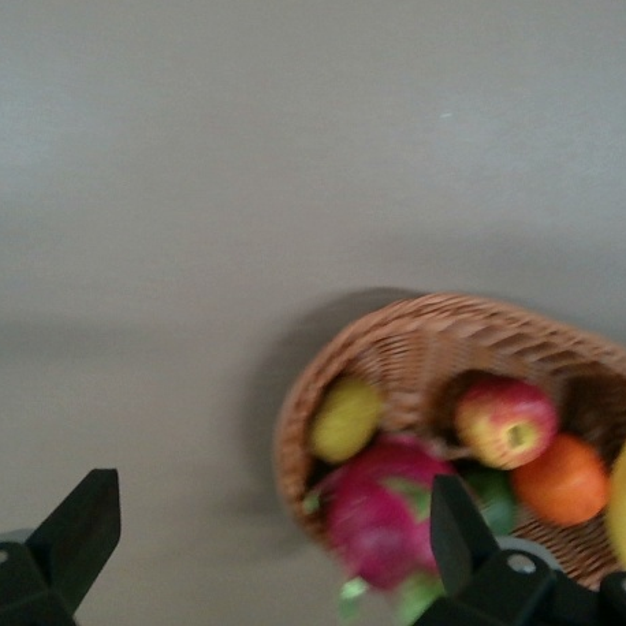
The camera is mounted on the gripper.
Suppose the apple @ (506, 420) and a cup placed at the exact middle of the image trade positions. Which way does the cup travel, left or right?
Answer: right
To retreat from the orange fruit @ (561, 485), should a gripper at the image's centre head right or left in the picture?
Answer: left
